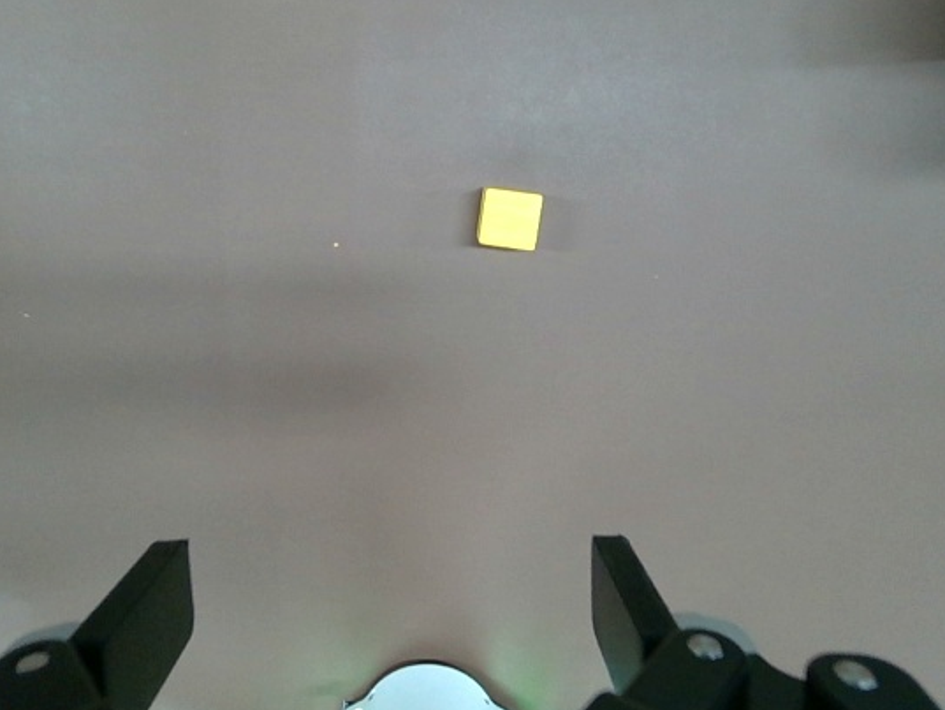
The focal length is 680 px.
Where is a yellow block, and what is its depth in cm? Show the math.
Pixel: (509, 212)
Edge pixels: (479, 215), (538, 223)
Size in the image = sqrt((538 - 479)^2 + (223 - 215)^2) = 60 px
Actual size: about 5.2 cm
Depth = focal length * actual size / size in the image = 680 * 5.2 / 60 = 58.9 cm
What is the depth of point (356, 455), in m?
0.683
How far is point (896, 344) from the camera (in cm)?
64.8
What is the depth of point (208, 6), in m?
0.603
